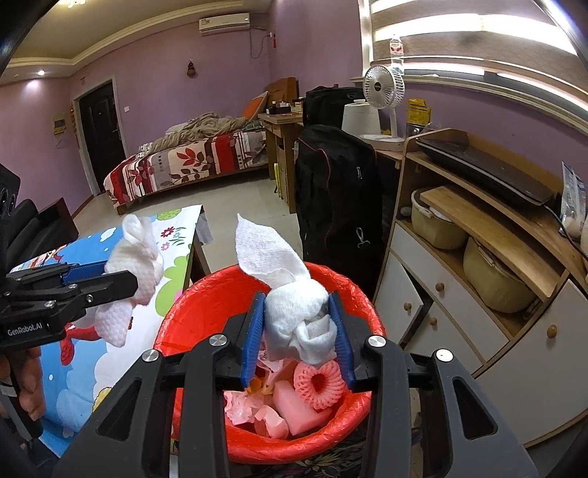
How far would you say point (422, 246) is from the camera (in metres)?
0.54

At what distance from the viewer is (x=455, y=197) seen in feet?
1.33

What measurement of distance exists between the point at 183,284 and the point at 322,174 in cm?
51.2

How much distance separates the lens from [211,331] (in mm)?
307

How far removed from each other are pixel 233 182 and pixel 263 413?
2380mm

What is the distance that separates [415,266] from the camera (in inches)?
22.86

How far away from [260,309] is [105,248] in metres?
0.61

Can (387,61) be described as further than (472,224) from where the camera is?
Yes

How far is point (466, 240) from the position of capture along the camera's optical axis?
463 millimetres

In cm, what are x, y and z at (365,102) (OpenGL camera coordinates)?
(27.7, 55.5, -74.4)

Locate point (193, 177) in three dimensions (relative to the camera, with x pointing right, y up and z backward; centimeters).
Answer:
(-105.6, 67.7, -209.4)

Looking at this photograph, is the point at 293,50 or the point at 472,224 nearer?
the point at 472,224

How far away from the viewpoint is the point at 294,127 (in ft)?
4.41

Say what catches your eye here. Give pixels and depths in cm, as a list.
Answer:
- wooden cabinet (456, 301): 43.5 cm
- bin (190, 298): 27.8 cm
- knotted white tissue (300, 320): 10.4 cm

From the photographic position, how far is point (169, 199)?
7.184 ft

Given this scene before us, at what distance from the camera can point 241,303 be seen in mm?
333

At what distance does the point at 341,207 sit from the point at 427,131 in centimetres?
36.4

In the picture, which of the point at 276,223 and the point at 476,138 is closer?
the point at 476,138
